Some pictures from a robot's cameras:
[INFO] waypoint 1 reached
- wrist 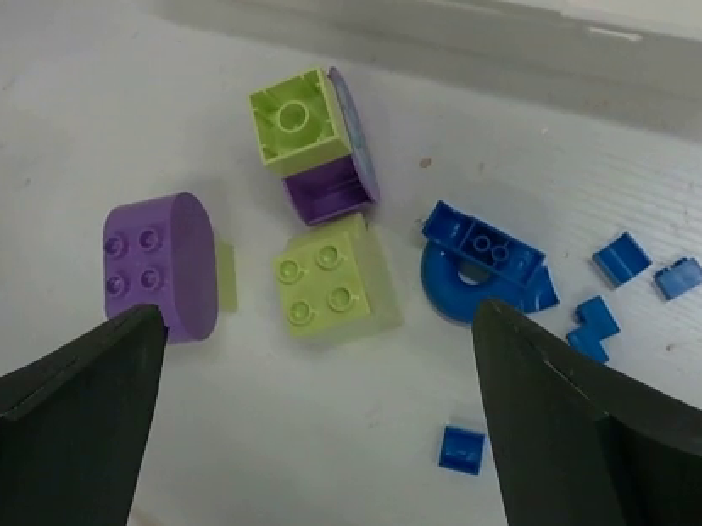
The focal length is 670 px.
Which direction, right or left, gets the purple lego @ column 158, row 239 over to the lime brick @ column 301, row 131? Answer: right
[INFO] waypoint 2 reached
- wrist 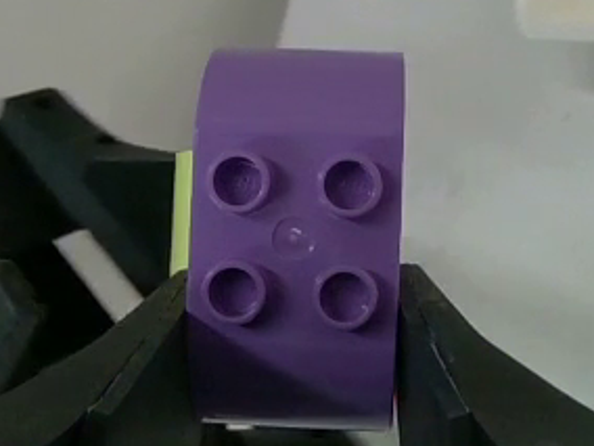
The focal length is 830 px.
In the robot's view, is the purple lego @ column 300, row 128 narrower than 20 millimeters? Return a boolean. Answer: false
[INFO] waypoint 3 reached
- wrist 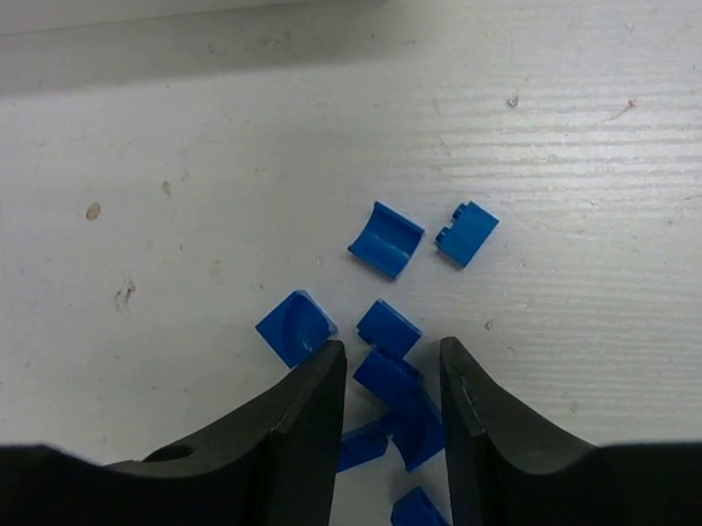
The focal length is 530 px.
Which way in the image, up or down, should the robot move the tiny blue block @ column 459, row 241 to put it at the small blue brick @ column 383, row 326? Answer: down
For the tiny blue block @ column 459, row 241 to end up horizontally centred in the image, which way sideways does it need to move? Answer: left
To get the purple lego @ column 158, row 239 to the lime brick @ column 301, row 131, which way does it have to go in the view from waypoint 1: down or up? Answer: up
